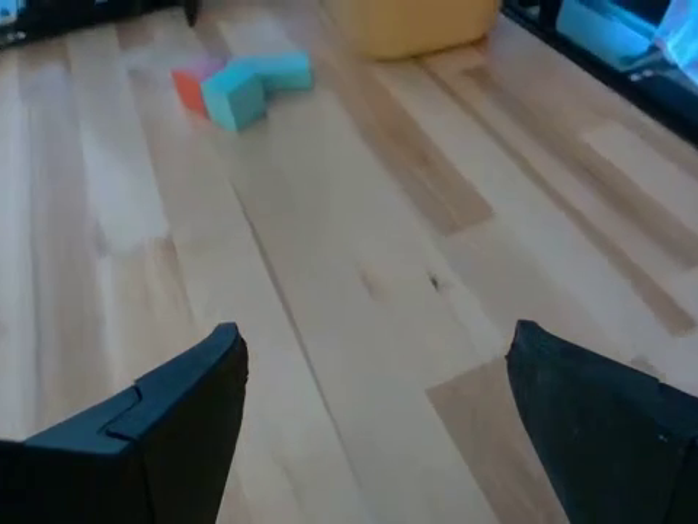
The depth of the spot at (409,153) is 311 millimeters.
The distance between the lens and the spot at (486,370) is 217 millimeters.
Seen from the camera, the spot at (147,318) lies at a depth of 240 millimeters.
Taking the spot at (415,150) as the reference, the spot at (293,47) is farther away by 89 millimeters.
Looking through the camera, the spot at (277,300) is about 244 millimeters away.
The spot at (495,152) lies at roughly 309 millimeters from the camera.
The estimated distance from the spot at (277,300) to the spot at (147,318) is 68 millimeters.
The vector from the spot at (486,370) to the spot at (409,153) has a length of 154 millimeters.
